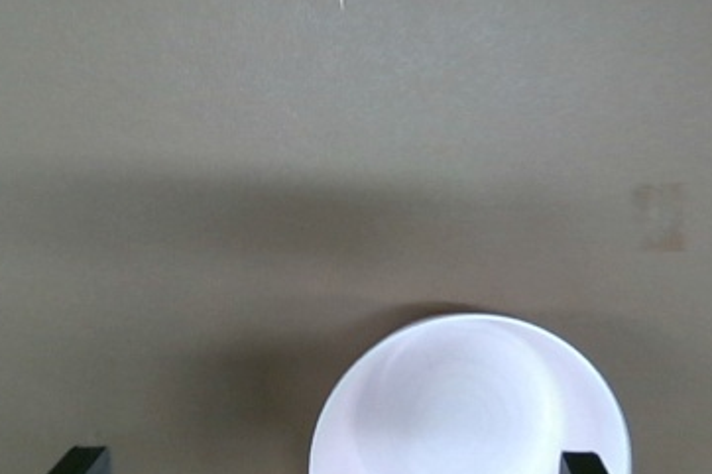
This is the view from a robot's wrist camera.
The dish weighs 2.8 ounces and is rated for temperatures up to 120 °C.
How big is the sideways gap from the hand to the point seen at (469,467), and which way (mm)?
Answer:
45 mm to the right
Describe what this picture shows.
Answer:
A round white bowl sits on a plain brownish-grey surface, partly cut off by the bottom edge, with dark gripper tips showing near it.
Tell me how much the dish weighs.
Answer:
The dish weighs 2.8 ounces.
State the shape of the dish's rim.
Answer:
The rim is circular.
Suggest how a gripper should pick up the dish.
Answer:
Pinch the rim gently.
